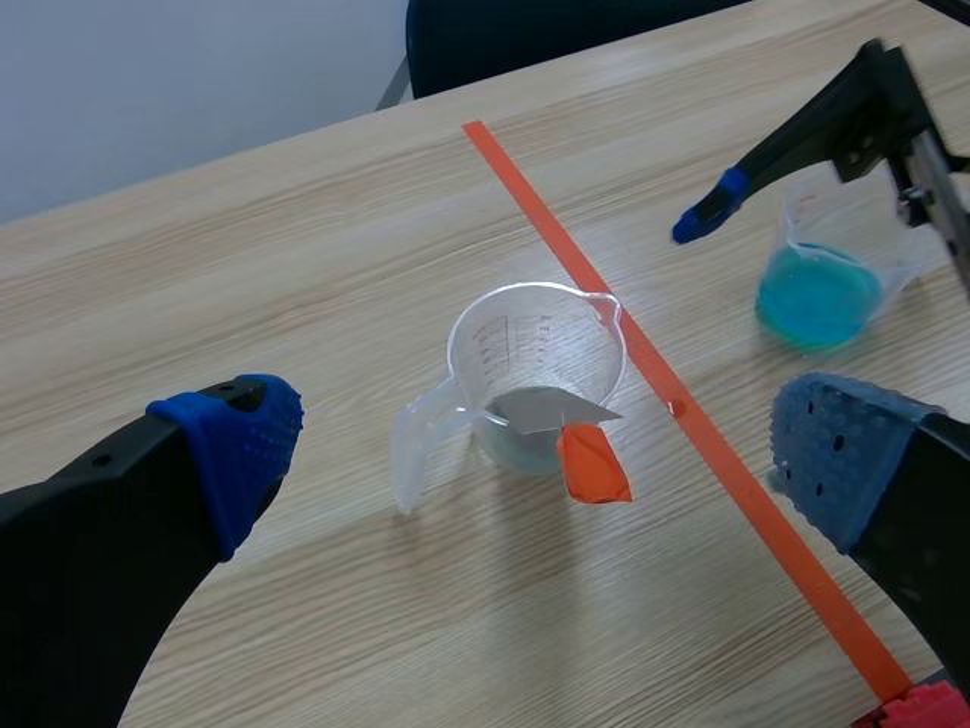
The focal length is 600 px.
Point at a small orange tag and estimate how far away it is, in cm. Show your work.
Location: (591, 466)
Opposite edges: (563, 472), (616, 458)
Apparent size = √((616 - 563)² + (472 - 458)²) = 55 px
True size ≈ 1.9 cm
Distance from the camera = focal length × true size / apparent size = 600 × 1.9 / 55 = 20.7 cm
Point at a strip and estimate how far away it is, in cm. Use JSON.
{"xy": [887, 678], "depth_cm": 29.5}
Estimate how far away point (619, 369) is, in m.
0.302
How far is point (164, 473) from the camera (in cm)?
8.1
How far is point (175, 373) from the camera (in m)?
0.421
